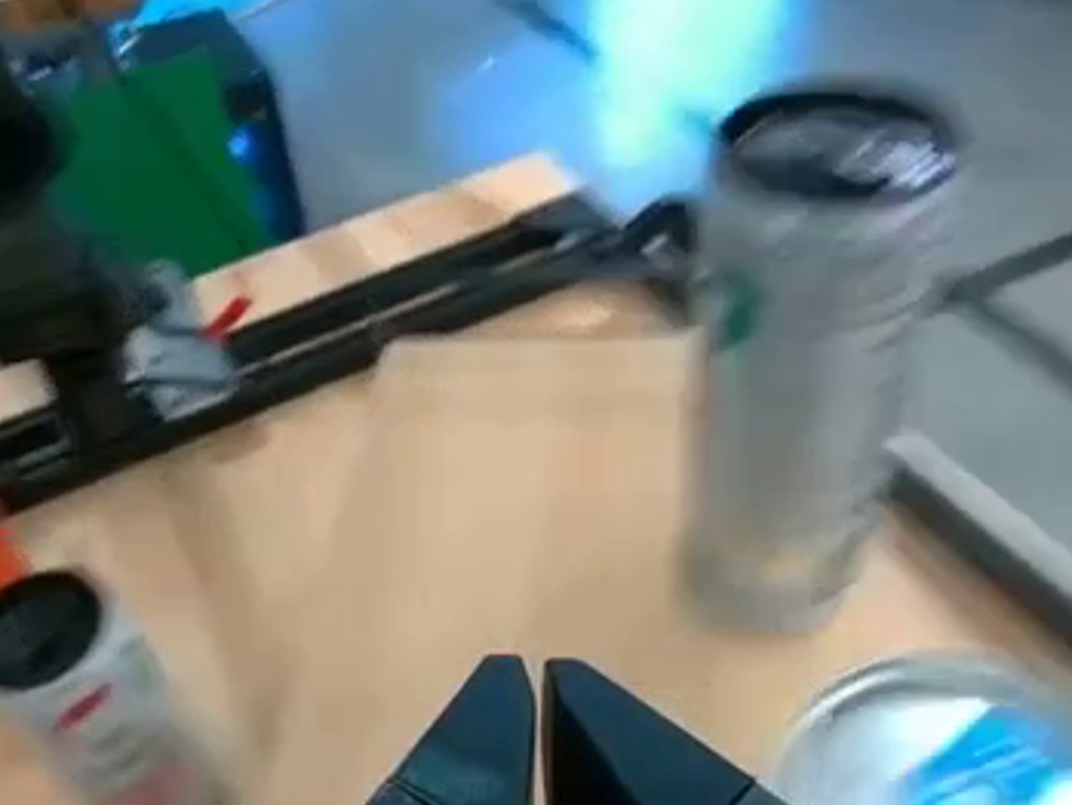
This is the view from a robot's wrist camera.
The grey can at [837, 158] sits 22.0 centimeters from the camera.
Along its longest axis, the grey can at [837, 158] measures 15.6 centimeters.
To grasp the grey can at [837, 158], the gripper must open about 4.9 centimeters.
